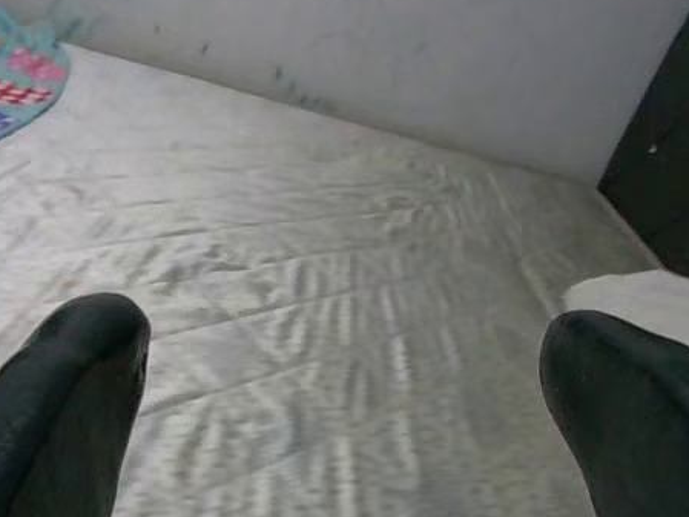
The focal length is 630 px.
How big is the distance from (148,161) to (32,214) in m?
0.268

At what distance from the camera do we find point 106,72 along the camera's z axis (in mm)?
1373

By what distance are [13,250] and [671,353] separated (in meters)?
0.776

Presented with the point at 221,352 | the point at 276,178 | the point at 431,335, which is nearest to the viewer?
the point at 221,352

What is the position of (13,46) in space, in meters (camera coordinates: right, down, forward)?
(-0.700, -0.447, 1.301)

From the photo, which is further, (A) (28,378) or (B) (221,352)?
(B) (221,352)

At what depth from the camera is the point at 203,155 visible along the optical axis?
112.8 centimetres

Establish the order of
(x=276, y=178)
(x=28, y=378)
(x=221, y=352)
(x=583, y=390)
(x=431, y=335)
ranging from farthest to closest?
1. (x=276, y=178)
2. (x=431, y=335)
3. (x=221, y=352)
4. (x=583, y=390)
5. (x=28, y=378)

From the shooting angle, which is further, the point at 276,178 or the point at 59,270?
the point at 276,178

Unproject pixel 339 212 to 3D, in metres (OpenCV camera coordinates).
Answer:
(-0.009, -0.078, 1.082)

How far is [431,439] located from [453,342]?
200 millimetres

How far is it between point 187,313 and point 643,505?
67.4cm

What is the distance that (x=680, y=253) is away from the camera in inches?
48.76

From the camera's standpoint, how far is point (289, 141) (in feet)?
4.297

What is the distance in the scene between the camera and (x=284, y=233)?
0.951 m

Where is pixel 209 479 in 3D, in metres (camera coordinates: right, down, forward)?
(-0.117, 0.191, 0.522)

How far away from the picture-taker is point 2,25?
138.5 cm

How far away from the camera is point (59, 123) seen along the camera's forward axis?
42.19 inches

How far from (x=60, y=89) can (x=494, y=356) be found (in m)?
0.957

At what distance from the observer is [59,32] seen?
1505 millimetres

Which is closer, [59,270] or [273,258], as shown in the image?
[59,270]

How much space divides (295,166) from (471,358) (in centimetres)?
56.7

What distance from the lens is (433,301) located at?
0.904 m
